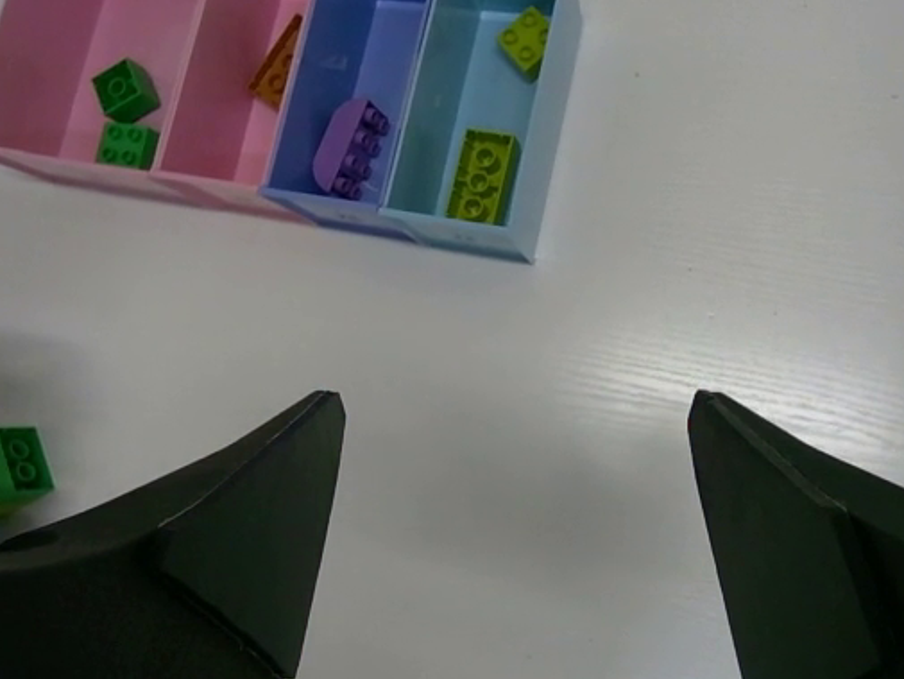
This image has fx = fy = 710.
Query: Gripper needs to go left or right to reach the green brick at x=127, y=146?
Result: Left
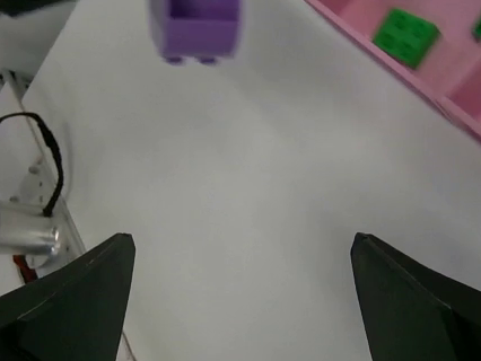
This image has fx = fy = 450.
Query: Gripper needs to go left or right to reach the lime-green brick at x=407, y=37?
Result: Right
